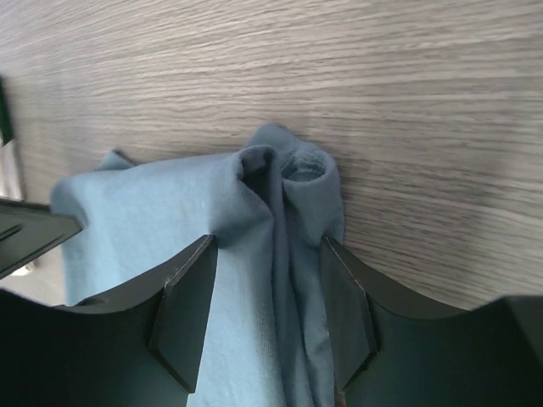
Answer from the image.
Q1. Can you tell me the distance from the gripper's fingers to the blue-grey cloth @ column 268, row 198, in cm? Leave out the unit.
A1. 2.1

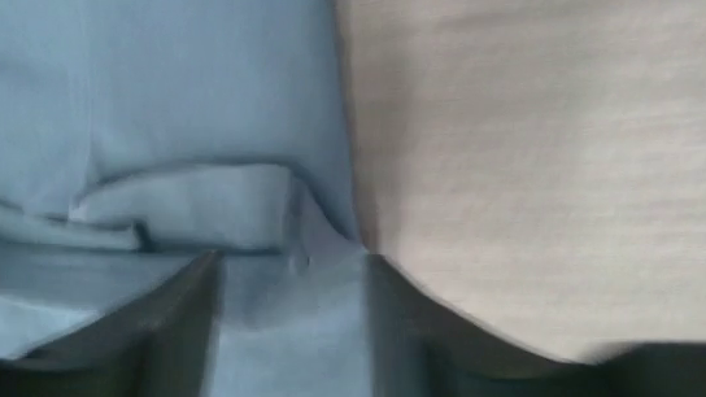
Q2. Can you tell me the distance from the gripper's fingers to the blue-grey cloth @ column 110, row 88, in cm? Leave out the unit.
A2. 12.2

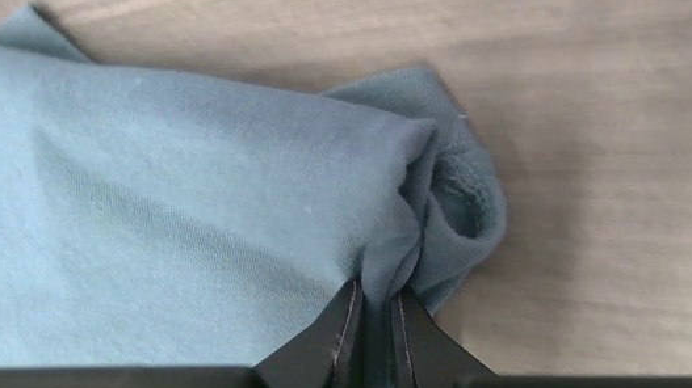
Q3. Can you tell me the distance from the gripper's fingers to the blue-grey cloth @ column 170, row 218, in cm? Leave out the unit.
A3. 8.0

